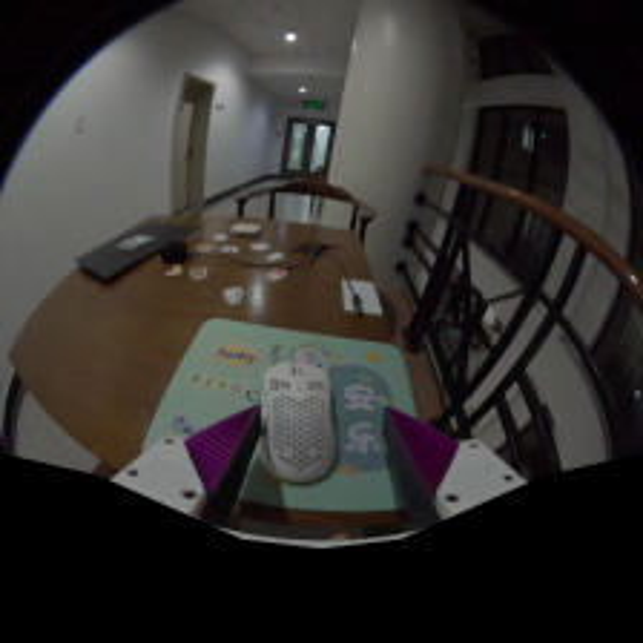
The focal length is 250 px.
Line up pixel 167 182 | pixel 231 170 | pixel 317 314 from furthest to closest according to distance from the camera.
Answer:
pixel 231 170
pixel 167 182
pixel 317 314

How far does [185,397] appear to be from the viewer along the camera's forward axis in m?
0.30

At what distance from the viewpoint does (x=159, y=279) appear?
0.50 m

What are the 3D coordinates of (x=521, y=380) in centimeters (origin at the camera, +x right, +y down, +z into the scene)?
(71.3, 21.4, 66.3)

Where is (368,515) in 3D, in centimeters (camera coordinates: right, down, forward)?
(5.4, 22.3, 21.8)

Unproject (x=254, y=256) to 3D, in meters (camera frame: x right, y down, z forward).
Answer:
(-0.184, -0.173, 0.649)

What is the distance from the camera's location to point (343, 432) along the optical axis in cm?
30.3

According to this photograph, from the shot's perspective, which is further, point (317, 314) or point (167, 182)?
point (167, 182)

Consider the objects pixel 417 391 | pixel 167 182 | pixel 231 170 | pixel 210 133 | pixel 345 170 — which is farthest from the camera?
pixel 231 170

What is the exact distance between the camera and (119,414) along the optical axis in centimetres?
24.3

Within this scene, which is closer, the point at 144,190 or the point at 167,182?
the point at 144,190

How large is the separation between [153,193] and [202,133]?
1735 mm

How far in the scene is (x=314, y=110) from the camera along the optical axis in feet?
17.92

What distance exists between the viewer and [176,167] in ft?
9.83

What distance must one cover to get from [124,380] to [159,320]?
14.8cm

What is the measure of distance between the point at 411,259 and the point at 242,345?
2.15 metres

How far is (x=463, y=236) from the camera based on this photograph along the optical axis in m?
1.21

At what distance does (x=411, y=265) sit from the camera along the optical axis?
224.8 centimetres

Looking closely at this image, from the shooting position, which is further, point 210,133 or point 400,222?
point 210,133

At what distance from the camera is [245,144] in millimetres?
4643

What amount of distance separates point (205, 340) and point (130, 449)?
0.22 meters

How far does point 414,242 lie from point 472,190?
97.0cm

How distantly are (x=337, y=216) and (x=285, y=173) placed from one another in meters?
5.79
